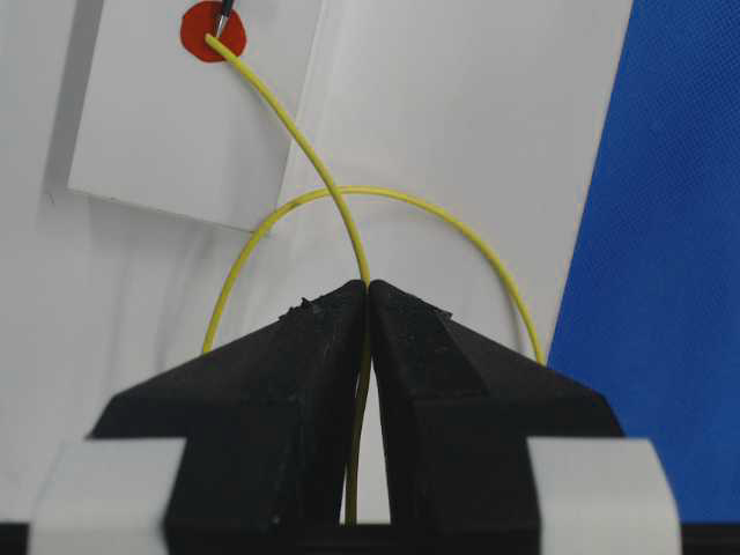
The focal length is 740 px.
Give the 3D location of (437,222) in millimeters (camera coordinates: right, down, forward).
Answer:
(24, -15, 221)

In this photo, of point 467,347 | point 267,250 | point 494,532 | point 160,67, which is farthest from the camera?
point 267,250

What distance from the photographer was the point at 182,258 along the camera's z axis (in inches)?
8.49

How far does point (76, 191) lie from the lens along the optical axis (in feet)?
0.64

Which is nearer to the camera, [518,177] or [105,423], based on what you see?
[105,423]

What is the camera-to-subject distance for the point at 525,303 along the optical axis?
22.5 cm

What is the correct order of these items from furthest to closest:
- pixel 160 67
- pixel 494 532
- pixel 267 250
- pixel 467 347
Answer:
1. pixel 267 250
2. pixel 160 67
3. pixel 467 347
4. pixel 494 532

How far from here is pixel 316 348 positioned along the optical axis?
0.10 metres

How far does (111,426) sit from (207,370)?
0.057ft

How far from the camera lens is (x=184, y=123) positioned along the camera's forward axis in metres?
0.20

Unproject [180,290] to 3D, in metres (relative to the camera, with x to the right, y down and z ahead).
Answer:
(-0.052, 0.005, 0.216)

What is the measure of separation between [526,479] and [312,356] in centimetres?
3.7

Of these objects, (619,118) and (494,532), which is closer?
(494,532)

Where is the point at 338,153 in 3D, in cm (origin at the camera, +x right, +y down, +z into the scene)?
(-0.6, -3.5, 21.7)

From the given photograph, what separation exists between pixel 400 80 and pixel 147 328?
10.5 centimetres

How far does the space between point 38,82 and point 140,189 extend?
1.87 inches

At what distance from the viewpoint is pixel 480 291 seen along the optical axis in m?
0.22

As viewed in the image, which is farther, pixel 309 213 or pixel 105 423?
pixel 309 213

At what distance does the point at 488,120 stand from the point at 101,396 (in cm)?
14.1

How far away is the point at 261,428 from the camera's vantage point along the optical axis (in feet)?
0.23

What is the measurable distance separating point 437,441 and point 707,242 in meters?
0.19

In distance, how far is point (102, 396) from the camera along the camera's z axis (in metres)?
0.22

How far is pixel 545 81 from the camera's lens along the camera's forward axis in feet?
0.72
